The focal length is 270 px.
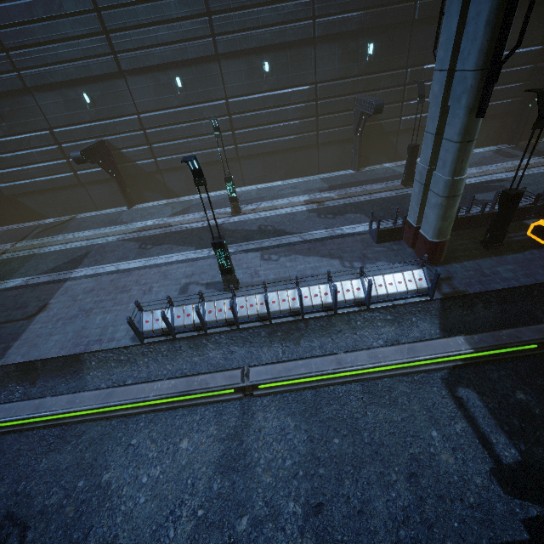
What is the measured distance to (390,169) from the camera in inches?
799

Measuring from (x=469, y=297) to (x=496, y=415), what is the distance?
3.94m

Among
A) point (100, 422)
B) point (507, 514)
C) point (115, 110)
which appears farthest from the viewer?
point (115, 110)

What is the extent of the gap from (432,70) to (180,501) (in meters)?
25.5

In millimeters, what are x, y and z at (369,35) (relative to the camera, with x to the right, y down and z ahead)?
(5982, -14551, 16719)

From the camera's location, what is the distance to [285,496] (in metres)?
6.84

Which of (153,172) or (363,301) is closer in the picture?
(363,301)

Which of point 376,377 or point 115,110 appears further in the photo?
point 115,110

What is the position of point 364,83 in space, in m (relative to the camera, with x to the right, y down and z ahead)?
(6.11, -12.48, 18.03)

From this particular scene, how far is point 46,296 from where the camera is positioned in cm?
1338

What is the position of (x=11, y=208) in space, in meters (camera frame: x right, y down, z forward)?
(-20.49, -4.98, 21.39)

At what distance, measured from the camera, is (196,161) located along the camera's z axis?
8391 millimetres

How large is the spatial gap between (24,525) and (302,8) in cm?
2477

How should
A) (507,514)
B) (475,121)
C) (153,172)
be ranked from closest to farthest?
(507,514) < (475,121) < (153,172)

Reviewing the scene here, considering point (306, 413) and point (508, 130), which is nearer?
point (306, 413)

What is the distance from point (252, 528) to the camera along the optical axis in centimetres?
646

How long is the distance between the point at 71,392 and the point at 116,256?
7.92 m

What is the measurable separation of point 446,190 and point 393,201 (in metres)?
7.05

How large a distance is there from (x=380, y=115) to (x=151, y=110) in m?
15.8

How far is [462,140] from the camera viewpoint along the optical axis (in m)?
8.40

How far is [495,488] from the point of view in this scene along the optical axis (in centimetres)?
643

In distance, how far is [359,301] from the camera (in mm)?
10016

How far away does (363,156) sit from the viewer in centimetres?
2108
